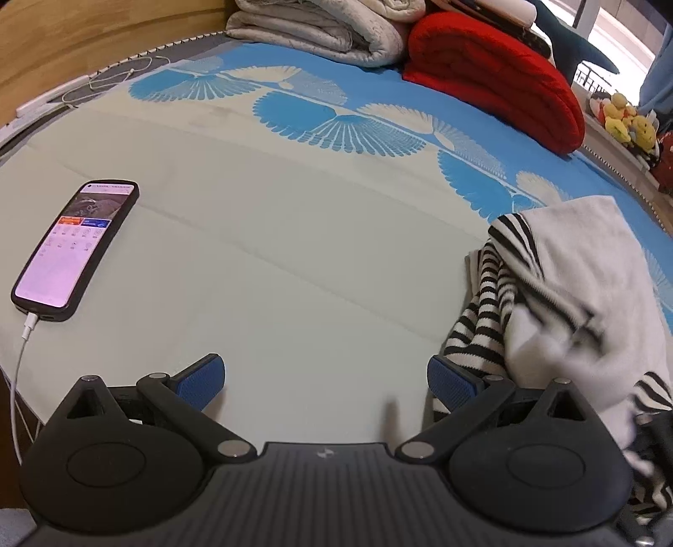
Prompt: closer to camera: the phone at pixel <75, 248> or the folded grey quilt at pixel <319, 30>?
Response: The phone.

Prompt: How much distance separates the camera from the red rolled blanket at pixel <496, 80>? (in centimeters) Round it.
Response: ~62 cm.

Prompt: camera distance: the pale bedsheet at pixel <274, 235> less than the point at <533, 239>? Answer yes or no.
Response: No.

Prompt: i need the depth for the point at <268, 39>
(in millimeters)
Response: ~718 mm.

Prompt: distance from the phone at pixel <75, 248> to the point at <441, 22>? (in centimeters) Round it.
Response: ~90 cm.

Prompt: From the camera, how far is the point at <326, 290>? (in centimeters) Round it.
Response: ~24 cm.

